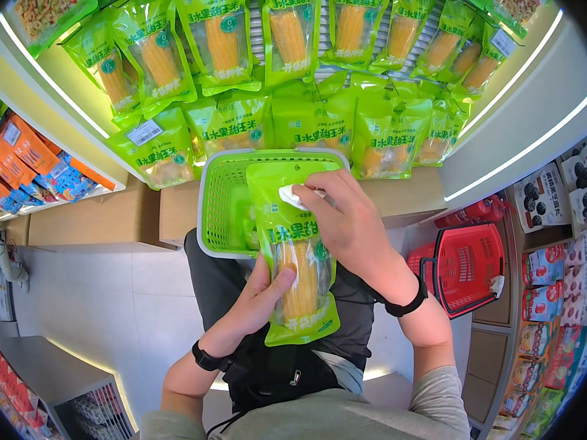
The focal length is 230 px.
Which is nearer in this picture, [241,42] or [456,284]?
[241,42]

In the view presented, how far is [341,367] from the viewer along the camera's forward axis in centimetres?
40.8

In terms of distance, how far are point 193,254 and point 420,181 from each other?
0.85 meters

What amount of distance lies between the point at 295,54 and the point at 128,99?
1.177 ft

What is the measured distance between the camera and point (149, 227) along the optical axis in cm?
77.5

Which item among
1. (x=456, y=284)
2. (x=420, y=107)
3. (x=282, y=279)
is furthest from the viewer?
(x=456, y=284)

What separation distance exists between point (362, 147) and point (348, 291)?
37.4 centimetres

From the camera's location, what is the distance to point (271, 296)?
0.27 metres

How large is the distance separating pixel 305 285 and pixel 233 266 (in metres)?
0.30

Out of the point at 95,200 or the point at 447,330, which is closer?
the point at 447,330

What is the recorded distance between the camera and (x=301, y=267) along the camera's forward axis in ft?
0.93

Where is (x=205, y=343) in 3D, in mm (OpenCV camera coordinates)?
(-132, 191, 289)

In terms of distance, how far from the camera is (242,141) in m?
0.57

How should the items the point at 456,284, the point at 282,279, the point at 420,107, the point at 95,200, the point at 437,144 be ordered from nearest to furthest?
the point at 282,279, the point at 420,107, the point at 437,144, the point at 95,200, the point at 456,284

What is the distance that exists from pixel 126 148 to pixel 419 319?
749 mm

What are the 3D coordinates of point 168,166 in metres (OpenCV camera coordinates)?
(-0.351, -0.148, 0.551)

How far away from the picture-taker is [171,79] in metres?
0.32

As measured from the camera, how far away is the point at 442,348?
26.9 cm

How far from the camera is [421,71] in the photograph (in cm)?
42.5

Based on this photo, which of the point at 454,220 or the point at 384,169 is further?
the point at 454,220

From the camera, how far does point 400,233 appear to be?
1188mm

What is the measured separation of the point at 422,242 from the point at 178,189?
4.534 feet

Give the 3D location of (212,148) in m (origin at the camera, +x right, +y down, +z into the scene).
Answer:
(-0.230, -0.202, 0.591)
